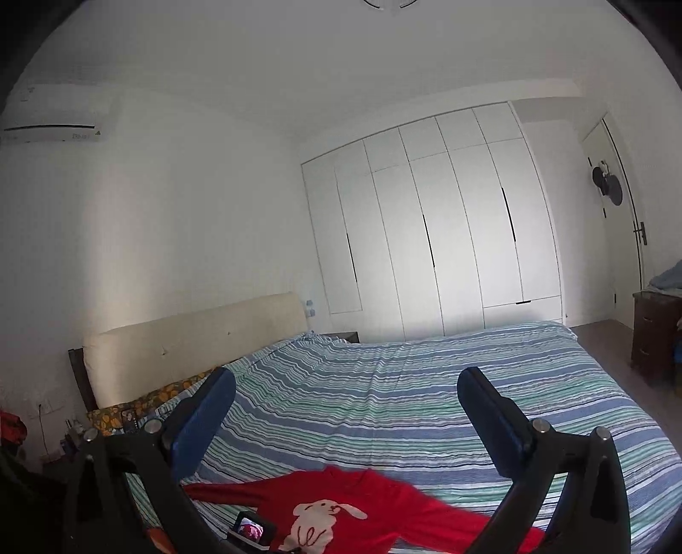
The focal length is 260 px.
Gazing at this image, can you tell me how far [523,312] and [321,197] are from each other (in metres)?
2.311

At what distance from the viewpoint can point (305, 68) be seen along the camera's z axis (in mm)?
1526

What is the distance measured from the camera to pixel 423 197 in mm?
2219

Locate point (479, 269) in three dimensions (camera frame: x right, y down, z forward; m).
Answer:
(1.185, -0.209, 2.067)

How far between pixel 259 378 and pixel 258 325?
0.444m

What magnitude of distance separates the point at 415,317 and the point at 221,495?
215.3cm

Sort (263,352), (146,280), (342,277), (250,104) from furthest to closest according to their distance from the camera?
(342,277), (250,104), (263,352), (146,280)

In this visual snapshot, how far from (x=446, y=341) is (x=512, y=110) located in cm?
226.0

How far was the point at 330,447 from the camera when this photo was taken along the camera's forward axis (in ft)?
2.538

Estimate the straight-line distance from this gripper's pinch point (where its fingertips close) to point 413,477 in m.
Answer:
0.642

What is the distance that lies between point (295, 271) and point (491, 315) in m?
1.831

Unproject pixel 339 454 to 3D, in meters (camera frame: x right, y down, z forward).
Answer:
(-0.015, 0.518, 0.729)

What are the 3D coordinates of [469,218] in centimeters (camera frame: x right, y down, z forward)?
(110.7, -65.1, 205.1)

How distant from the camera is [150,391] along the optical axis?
0.910 meters

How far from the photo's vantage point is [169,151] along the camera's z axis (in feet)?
4.369

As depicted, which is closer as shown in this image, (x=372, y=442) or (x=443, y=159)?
(x=372, y=442)

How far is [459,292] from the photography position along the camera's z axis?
7.126 feet

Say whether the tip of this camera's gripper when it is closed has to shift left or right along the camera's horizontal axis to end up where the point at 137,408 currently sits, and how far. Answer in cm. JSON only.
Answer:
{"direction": "left", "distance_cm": 90.3}

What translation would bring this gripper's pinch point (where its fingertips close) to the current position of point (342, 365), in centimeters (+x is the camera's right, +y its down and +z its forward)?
(-0.8, 41.0, 146.1)

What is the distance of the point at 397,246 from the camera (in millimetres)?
2390

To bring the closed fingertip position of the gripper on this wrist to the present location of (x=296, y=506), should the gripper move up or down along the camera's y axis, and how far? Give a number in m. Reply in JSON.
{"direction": "down", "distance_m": 0.516}

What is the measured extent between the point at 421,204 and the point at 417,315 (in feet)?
3.386

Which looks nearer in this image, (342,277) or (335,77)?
(335,77)

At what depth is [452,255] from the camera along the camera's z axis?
2165 millimetres

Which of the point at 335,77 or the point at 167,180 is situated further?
the point at 335,77

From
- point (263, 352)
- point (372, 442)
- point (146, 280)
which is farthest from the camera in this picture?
point (263, 352)

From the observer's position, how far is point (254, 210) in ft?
6.737
